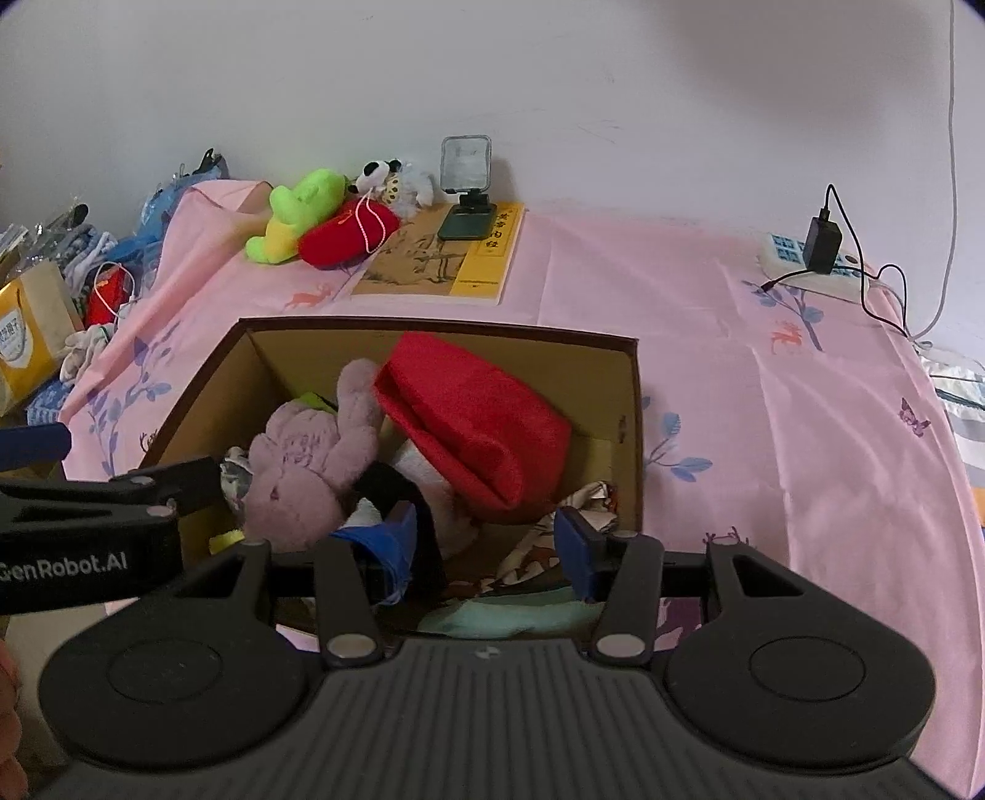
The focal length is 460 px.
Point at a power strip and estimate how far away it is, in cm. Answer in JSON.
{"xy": [781, 254], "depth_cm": 50.4}
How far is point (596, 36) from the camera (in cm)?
43.5
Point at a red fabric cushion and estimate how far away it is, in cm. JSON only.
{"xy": [487, 431], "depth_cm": 27.5}
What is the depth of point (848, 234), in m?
0.515
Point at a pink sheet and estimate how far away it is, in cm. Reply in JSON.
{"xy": [777, 437], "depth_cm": 35.4}
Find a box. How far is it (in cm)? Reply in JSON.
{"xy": [275, 359], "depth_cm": 37.0}
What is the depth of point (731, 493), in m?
0.327
